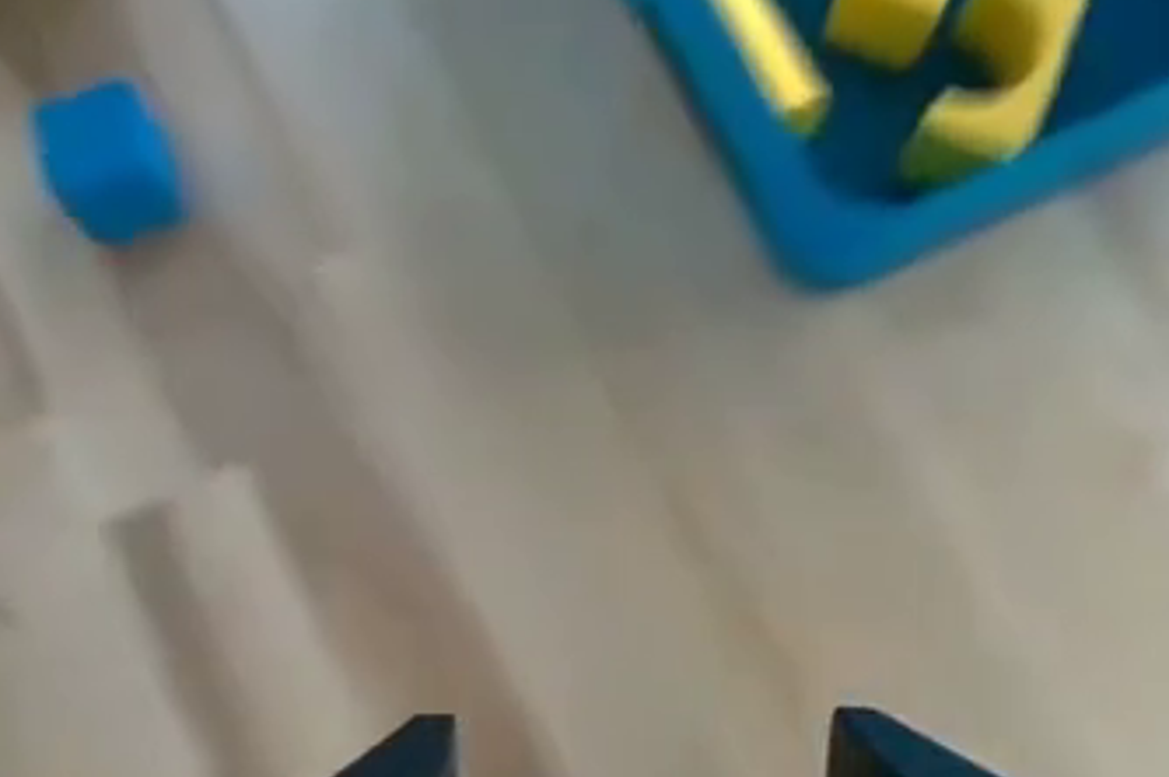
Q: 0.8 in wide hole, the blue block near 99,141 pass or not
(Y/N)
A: N
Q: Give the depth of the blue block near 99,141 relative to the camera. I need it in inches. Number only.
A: 12.8
